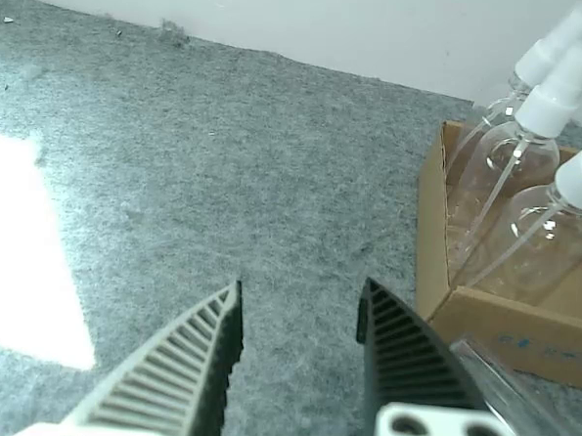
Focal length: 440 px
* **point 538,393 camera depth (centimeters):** 23.8
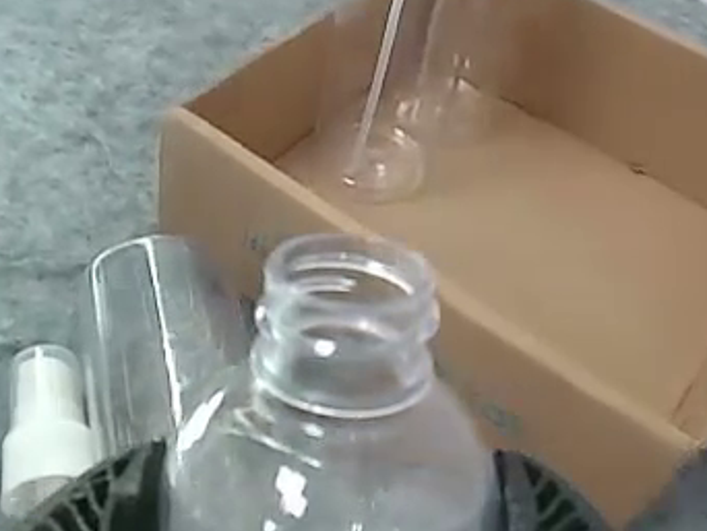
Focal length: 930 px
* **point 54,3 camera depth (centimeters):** 33.6
